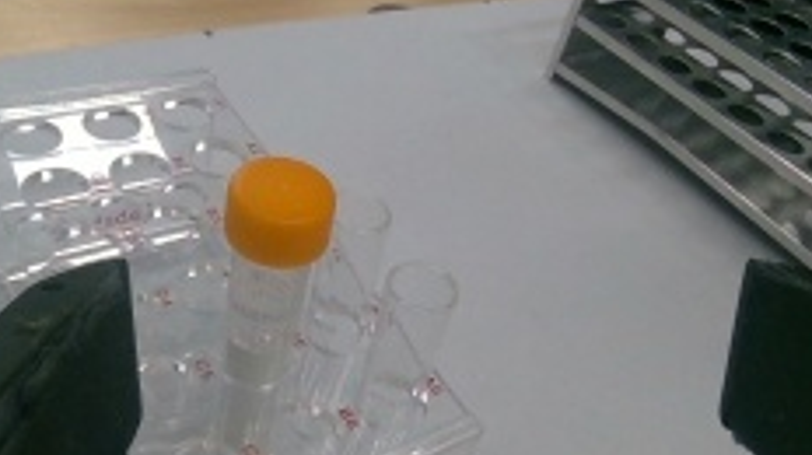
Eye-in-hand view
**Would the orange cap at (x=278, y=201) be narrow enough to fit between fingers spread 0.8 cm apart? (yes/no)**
No

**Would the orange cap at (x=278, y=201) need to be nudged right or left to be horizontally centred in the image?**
right

